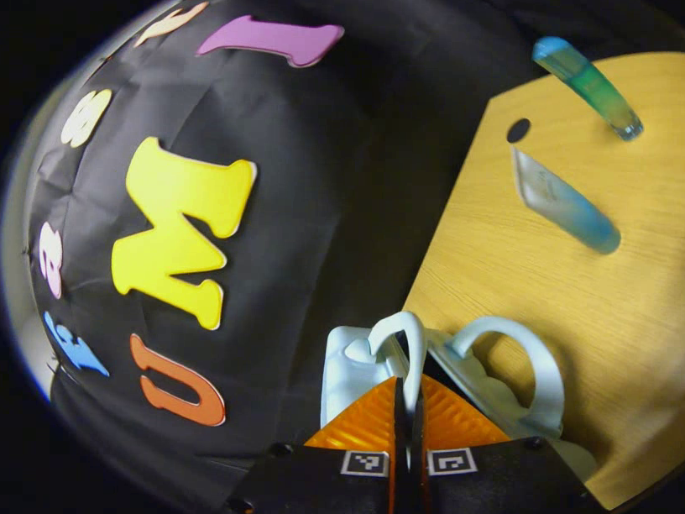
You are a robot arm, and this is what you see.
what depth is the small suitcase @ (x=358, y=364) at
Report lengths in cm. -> ~17.7 cm.
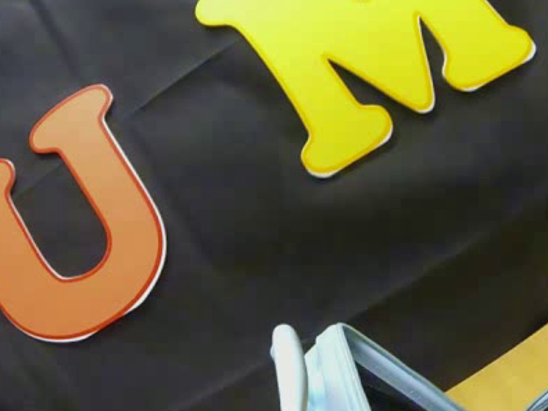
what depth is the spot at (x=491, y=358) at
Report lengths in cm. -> ~48.0 cm.
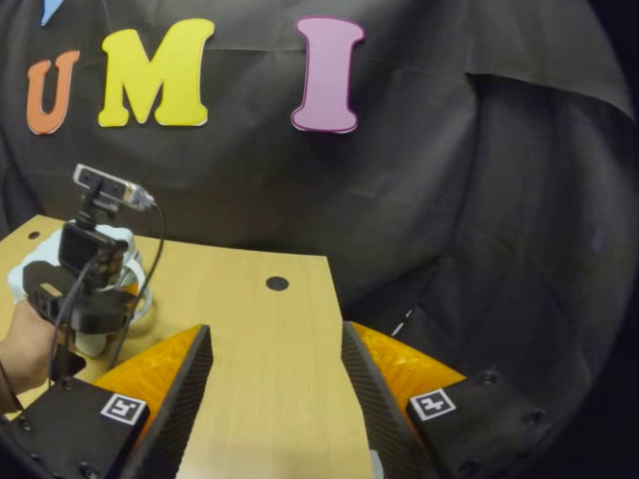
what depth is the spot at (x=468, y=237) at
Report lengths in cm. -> ~88.7 cm.
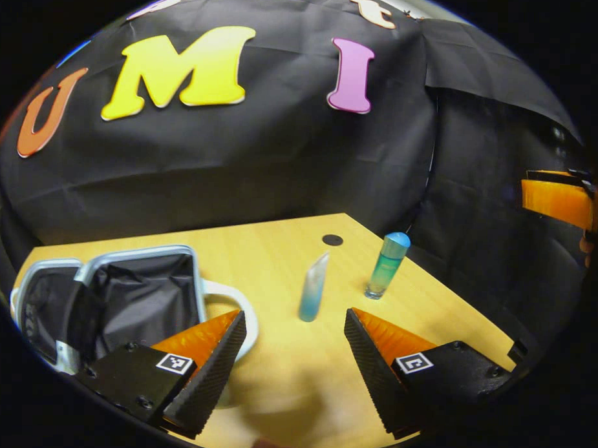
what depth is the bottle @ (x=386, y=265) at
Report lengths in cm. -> ~28.9 cm.
